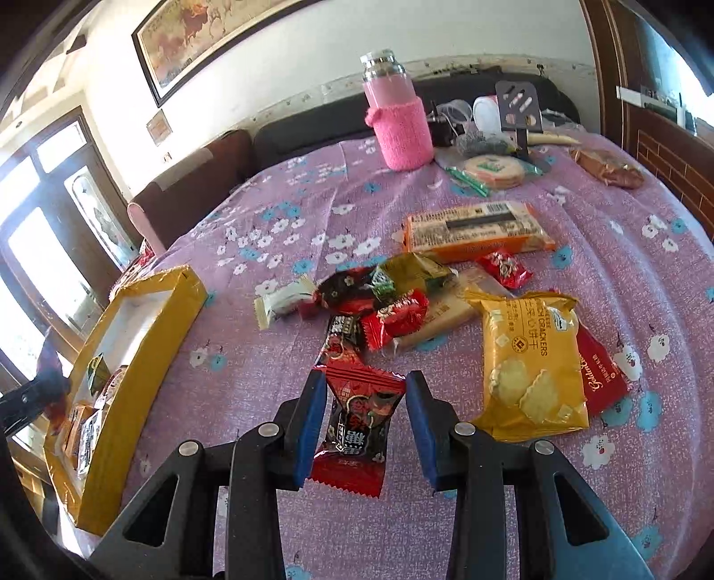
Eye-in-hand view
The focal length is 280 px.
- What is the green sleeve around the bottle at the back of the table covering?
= The sleeve is pink, covering the bottle's lower part.
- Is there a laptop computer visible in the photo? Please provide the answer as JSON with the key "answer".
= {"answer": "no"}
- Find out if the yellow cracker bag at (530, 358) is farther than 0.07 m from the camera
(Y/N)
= Y
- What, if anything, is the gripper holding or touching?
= A small red and black packet.
